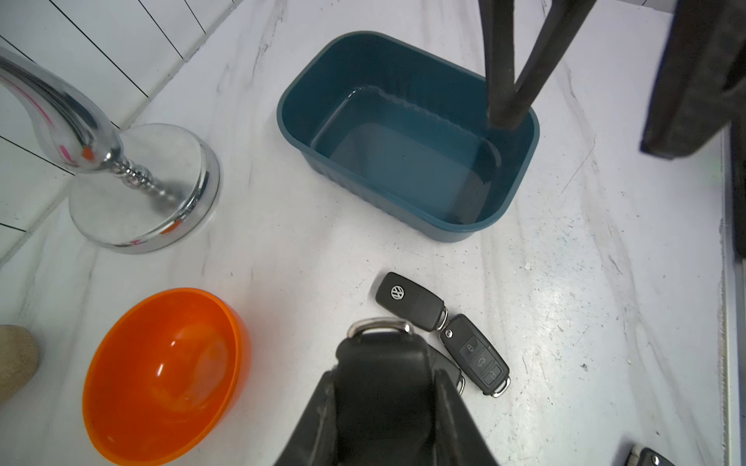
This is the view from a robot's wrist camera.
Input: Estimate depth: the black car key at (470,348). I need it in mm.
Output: 228 mm
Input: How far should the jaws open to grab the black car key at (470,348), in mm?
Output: 33 mm
